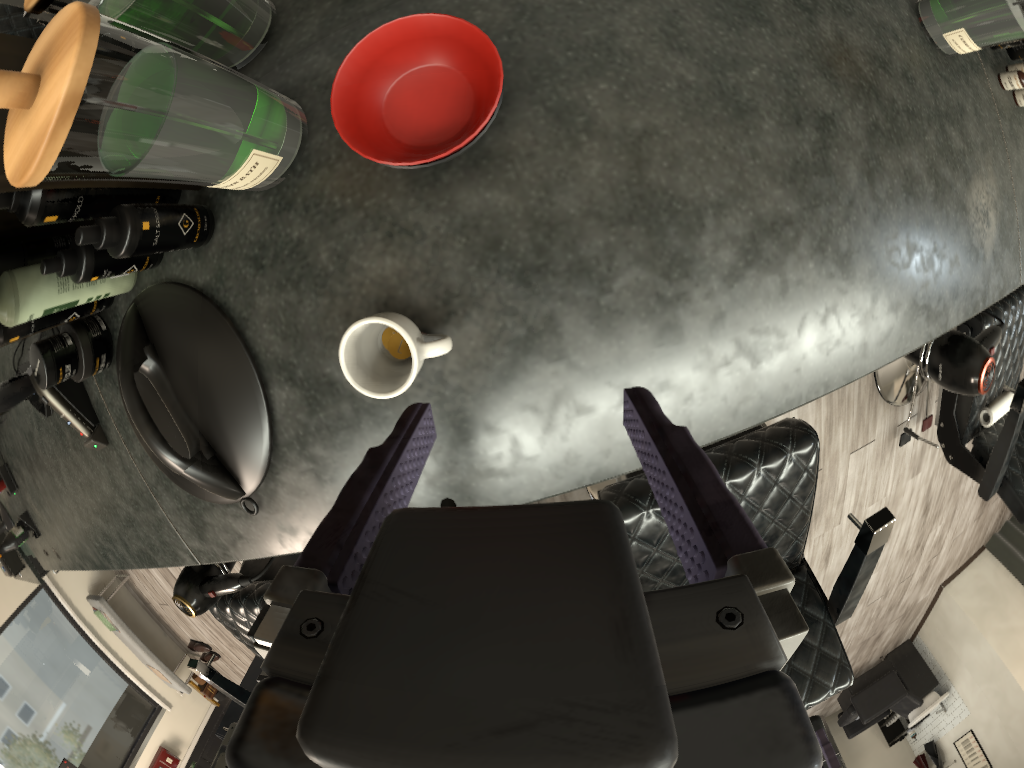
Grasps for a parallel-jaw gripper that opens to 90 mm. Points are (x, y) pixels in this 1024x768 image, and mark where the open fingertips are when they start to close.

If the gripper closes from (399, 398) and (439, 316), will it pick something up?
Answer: Yes

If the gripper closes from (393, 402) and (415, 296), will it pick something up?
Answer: Yes

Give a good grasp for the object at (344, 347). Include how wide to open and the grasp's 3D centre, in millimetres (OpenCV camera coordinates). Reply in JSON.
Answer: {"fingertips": [[358, 306], [427, 384]], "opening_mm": 83, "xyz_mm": [-93, -30, 303]}

